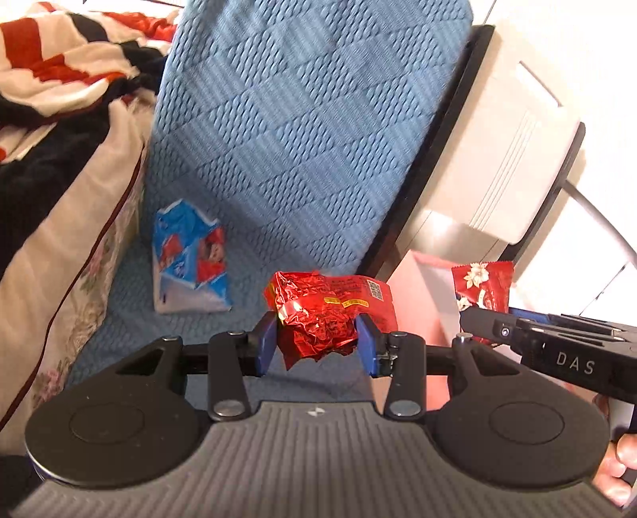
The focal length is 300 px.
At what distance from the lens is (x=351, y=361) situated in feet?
1.275

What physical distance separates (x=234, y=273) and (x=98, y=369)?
242 mm

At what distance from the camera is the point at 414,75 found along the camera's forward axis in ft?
1.058

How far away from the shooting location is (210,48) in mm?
283

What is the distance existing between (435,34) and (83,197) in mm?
453

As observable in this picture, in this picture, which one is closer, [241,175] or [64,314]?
[64,314]

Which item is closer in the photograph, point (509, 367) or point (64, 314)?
point (509, 367)

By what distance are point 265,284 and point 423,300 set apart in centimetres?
22.8

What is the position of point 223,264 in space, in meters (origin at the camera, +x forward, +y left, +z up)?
(0.419, 0.137, -0.021)

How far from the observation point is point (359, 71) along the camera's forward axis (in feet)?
1.049

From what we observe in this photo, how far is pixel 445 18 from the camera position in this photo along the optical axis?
27.4 cm

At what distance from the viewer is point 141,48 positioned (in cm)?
41.4

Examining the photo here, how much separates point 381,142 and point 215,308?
0.306 meters

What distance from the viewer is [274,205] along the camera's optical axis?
417 mm

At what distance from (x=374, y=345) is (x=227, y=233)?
1.211 ft

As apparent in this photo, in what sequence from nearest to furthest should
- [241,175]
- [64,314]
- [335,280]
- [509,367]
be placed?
[509,367] → [335,280] → [64,314] → [241,175]

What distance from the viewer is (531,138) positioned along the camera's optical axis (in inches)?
15.28

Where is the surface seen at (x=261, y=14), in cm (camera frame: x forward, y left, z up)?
(26.7, 6.6, 27.7)

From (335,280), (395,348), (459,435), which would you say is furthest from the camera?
(335,280)

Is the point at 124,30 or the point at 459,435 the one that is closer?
the point at 459,435

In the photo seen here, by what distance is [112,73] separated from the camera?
33.2cm

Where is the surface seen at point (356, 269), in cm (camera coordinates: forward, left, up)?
(48.3, -6.4, -3.2)

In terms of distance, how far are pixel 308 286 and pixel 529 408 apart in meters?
0.124
